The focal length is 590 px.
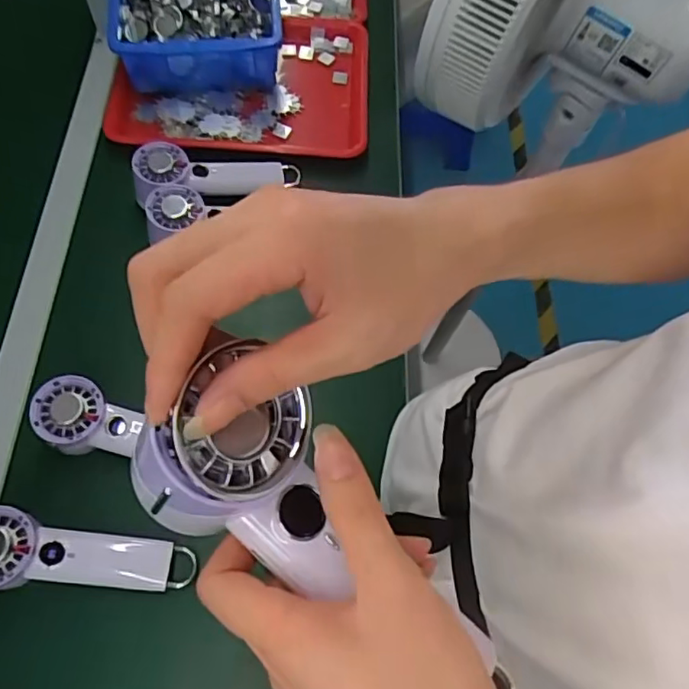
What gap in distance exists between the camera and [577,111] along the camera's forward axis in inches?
26.18

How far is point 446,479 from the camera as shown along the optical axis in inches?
15.45

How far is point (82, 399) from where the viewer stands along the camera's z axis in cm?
55.2

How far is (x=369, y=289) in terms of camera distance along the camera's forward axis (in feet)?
0.67

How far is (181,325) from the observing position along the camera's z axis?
188 millimetres

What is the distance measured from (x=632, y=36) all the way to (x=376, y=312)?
1.612ft

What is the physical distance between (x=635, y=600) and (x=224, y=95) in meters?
0.72

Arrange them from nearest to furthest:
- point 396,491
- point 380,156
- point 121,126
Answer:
point 396,491, point 121,126, point 380,156

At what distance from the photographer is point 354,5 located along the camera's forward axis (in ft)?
2.83

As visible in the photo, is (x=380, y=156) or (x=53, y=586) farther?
(x=380, y=156)

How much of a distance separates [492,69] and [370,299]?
424 mm

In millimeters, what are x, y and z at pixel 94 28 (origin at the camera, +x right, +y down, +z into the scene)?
(-347, -437, 781)

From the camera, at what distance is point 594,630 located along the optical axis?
0.847 ft

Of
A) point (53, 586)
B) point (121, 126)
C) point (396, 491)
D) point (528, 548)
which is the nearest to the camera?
point (528, 548)

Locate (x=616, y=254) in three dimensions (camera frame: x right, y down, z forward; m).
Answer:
(0.139, -0.047, 0.307)

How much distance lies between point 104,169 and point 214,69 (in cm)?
18.9

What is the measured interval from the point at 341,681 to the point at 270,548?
0.06 metres

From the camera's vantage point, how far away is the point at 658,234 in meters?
0.32

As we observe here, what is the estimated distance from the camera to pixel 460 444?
1.284 ft

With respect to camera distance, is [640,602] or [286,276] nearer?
[286,276]

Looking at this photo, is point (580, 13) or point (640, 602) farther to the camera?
point (580, 13)

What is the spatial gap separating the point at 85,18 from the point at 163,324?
2.577ft

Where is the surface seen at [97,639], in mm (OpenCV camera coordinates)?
(-212, 251, 519)
